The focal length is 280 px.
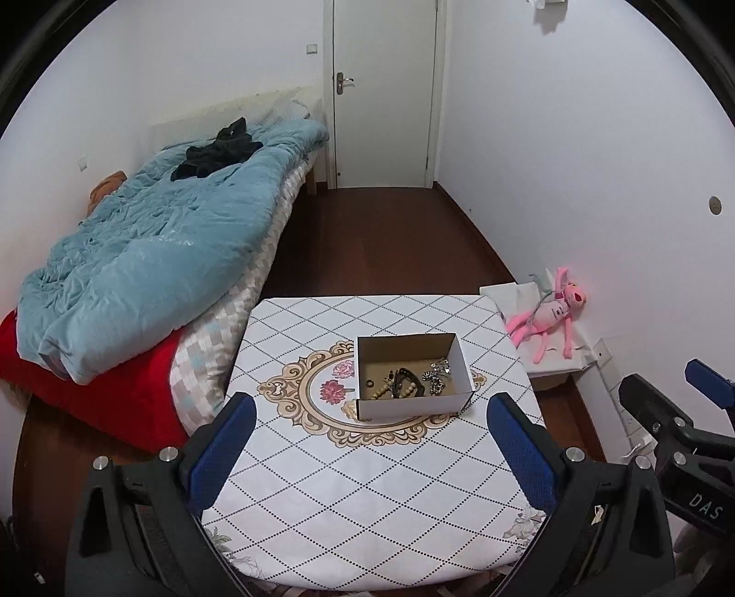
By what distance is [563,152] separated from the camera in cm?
75.5

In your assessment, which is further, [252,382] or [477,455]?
[252,382]

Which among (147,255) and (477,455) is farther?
(147,255)

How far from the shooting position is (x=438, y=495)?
13.35 inches

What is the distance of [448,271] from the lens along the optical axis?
147.3 cm

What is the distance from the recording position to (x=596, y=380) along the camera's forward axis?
733 millimetres

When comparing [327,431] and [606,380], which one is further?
[606,380]

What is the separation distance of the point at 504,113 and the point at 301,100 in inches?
55.24

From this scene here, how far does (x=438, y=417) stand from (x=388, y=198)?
2.051 metres

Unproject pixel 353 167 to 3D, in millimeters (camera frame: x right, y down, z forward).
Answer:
(-143, -1220, 2163)

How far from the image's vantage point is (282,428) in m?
0.413

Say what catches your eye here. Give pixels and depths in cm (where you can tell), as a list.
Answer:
- black band [407, 379]
- small dark ring [368, 384]
- blue quilt [152, 257]: 45.7 cm
- closed door [381, 92]: 169.5 cm
- pink plush toy [551, 317]: 85.1 cm
- patterned cloth [368, 487]: 35.1 cm

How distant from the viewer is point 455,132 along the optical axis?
1.690 meters

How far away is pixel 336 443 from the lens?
0.401 meters

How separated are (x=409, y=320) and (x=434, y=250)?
1136 millimetres

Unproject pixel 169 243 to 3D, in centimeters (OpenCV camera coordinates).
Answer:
(-44.9, -15.4, 50.0)

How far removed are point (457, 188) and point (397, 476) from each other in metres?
1.997

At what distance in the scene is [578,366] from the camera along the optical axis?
2.547 ft
